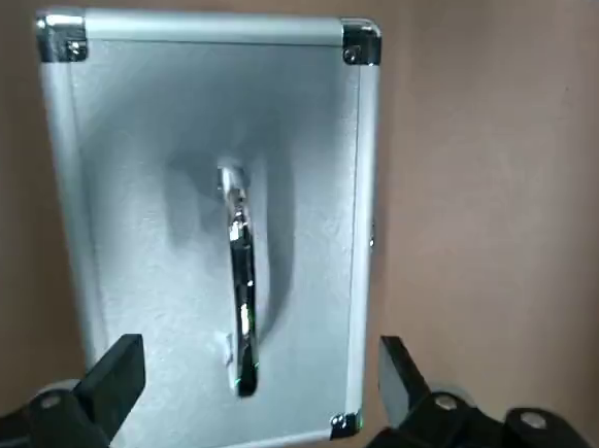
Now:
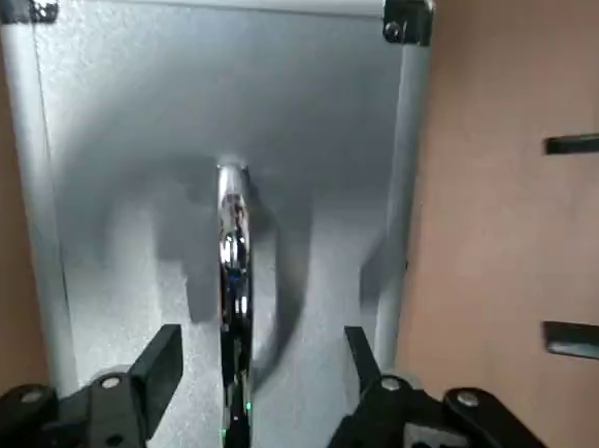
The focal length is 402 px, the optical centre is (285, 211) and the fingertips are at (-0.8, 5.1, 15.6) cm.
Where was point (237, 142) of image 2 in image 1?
[234, 146]
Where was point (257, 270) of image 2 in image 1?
[256, 245]
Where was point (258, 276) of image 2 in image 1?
[257, 251]
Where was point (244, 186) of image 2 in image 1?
[242, 182]
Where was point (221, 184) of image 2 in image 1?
[224, 180]
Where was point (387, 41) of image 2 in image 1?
[346, 63]
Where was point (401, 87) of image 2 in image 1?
[359, 97]
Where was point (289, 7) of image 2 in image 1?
[267, 41]
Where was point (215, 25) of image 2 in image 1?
[212, 56]
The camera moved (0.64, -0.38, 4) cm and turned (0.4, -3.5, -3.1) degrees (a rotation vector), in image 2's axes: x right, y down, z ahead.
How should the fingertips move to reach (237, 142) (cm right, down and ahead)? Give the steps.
In image 1: (234, 146)
Lens distortion: small
With the camera's turn undone = (234, 146) rotated by (-0.4, 3.5, 3.1) degrees = (262, 147)
Parallax in x = 262 − 237 = 25 px
Pixels from centre = 262 − 285 = -23 px
Depth = (focal length × move right − pixels from centre × move ahead) ÷ parallax = (402 × 0.64 − (-23) × 4) ÷ 25 = (257.28 − (-92)) ÷ 25 = 349.28 ÷ 25 = 14.0 cm
Right of the camera = (x − centre x) × depth ÷ focal length = (237 − 285) × 14.0 ÷ 402 = -1.7 cm
Down from the camera = (y − centre y) × depth ÷ focal length = (142 − 211) × 14.0 ÷ 402 = -2.4 cm
From the fingertips = (right, down, depth) − fingertips = (-1.7, -2.4, 14.0) − (-0.8, 5.1, 15.6) = (-0.9, -7.5, -1.6) cm
If I closed now, would that point be between the fingertips? no
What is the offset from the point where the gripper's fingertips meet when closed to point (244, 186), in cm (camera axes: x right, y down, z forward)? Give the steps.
In image 1: (242, 182)
Lens distortion: small
With the camera's turn undone = (242, 182) rotated by (-0.4, 3.5, 3.1) degrees = (268, 183)
Parallax in x = 268 − 244 = 24 px
Pixels from centre = 268 − 285 = -17 px
Depth = (focal length × move right − pixels from centre × move ahead) ÷ parallax = (402 × 0.64 − (-17) × 4) ÷ 24 = (257.28 − (-68)) ÷ 24 = 325.28 ÷ 24 = 13.6 cm
Right of the camera = (x − centre x) × depth ÷ focal length = (244 − 285) × 13.6 ÷ 402 = -1.4 cm
Down from the camera = (y − centre y) × depth ÷ focal length = (186 − 211) × 13.6 ÷ 402 = -0.8 cm
From the fingertips = (right, down, depth) − fingertips = (-1.4, -0.8, 13.6) − (-0.8, 5.1, 15.6) = (-0.6, -5.9, -2.0) cm
If I closed now, would that point be between the fingertips? no
